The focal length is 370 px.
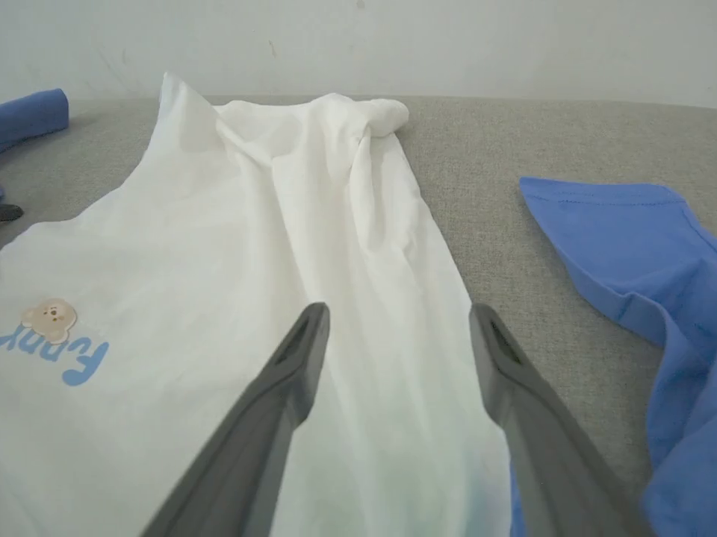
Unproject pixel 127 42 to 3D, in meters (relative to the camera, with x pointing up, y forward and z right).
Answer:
(0.318, 0.539, -0.325)

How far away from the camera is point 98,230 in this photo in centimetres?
24.7

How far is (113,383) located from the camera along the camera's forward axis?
0.18 m

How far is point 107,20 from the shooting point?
518 mm

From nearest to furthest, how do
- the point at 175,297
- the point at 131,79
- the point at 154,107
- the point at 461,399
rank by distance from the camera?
the point at 461,399 < the point at 175,297 < the point at 154,107 < the point at 131,79

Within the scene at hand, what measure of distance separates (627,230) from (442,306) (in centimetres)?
12.8

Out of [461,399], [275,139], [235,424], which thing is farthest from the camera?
[275,139]

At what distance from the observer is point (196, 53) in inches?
20.86

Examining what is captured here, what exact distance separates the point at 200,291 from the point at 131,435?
72 mm

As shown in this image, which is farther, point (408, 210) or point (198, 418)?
point (408, 210)

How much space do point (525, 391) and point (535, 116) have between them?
31.7 centimetres

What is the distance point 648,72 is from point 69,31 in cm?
78.3

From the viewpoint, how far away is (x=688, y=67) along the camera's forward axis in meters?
0.39

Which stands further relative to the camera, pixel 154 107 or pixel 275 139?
pixel 154 107

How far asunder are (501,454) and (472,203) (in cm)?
15.2

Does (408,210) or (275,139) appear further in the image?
(275,139)

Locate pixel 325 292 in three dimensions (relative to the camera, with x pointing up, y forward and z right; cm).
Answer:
(-1.1, 17.5, -1.5)

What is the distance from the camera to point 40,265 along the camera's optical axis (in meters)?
0.23

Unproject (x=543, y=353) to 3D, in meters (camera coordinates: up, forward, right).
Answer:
(-0.040, 0.165, 0.087)

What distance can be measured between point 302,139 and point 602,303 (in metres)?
0.20

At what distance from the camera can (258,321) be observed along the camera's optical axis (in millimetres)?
181

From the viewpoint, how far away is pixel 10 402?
17.7 cm

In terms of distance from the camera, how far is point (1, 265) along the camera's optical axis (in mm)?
238
